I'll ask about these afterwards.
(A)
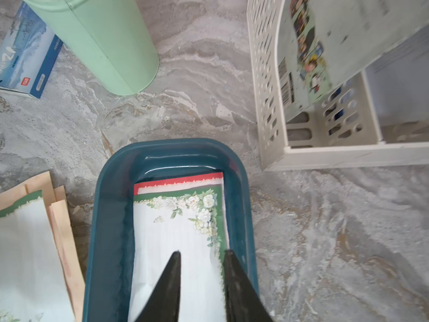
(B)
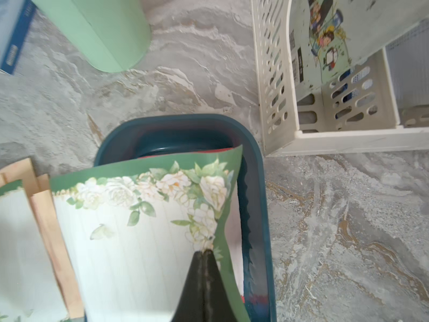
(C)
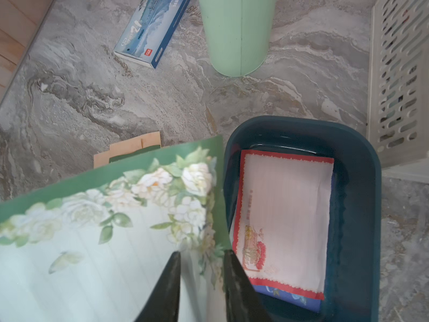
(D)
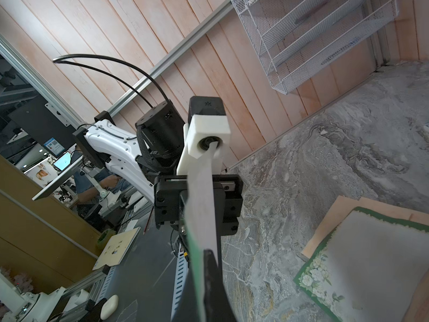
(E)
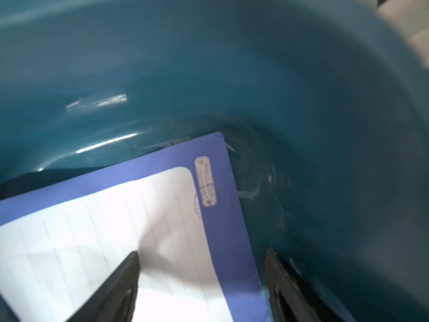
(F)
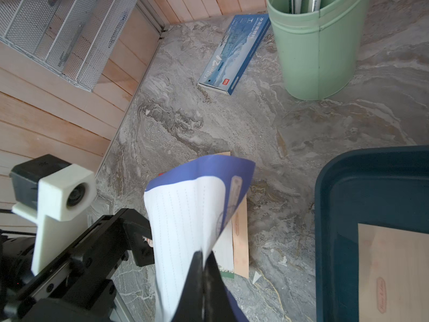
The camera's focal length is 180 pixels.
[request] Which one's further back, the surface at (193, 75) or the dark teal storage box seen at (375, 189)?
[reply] the surface at (193, 75)
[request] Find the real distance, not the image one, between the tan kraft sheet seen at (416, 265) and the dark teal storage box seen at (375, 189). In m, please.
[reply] 0.081 m
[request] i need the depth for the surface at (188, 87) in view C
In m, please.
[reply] 0.337 m
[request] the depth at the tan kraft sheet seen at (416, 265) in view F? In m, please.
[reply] 0.215 m
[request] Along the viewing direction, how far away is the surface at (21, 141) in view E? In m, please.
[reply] 0.065 m
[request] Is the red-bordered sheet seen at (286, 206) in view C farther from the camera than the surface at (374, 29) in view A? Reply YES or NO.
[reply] YES
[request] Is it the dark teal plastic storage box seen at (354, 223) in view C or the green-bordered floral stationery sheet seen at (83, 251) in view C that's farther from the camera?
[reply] the dark teal plastic storage box
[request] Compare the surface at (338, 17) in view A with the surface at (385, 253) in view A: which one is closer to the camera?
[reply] the surface at (338, 17) in view A
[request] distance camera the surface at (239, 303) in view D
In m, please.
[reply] 0.361 m
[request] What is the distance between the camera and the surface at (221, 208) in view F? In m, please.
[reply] 0.098 m
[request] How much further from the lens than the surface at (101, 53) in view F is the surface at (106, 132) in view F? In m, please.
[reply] 0.163 m
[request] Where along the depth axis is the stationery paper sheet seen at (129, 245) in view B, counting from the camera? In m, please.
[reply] 0.100 m
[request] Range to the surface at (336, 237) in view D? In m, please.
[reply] 0.336 m
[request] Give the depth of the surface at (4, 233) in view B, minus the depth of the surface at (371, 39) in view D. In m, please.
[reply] -0.414 m
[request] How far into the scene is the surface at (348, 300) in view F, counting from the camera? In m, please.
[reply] 0.231 m
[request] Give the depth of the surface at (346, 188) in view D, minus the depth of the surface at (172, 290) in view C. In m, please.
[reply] 0.331 m
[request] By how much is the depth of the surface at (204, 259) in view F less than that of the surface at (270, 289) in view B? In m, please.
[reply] 0.078 m
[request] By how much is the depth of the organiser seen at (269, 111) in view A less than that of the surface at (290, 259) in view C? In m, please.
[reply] 0.035 m
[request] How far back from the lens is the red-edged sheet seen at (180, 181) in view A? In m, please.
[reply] 0.245 m
